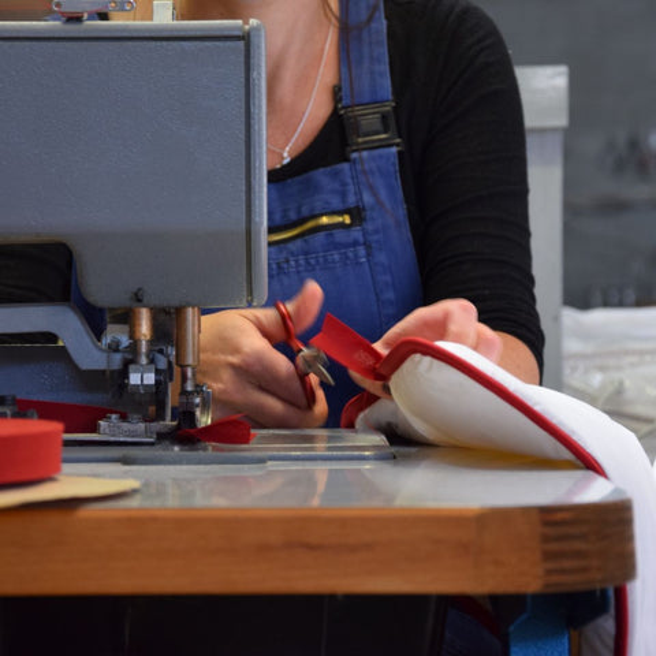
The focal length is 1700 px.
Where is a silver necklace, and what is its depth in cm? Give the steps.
Location: (308, 108)
Opposite edges: (279, 167), (331, 23)
Apparent size = √((331 − 279)² + (167 − 23)²) = 153 px
Actual size ≈ 12.5 cm
Distance from the camera = focal length × actual size ÷ apparent size = 1700 × 12.5 ÷ 153 = 138.9 cm
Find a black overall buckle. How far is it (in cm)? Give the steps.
Location: (369, 126)
Opposite edges: (343, 122), (398, 133)
Apparent size = √((398 − 343)² + (133 − 122)²) = 56 px
Actual size ≈ 4.5 cm
Distance from the camera = focal length × actual size ÷ apparent size = 1700 × 4.5 ÷ 56 = 136.6 cm
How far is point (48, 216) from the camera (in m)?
0.91
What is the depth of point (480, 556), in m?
0.70
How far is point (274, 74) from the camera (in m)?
1.41
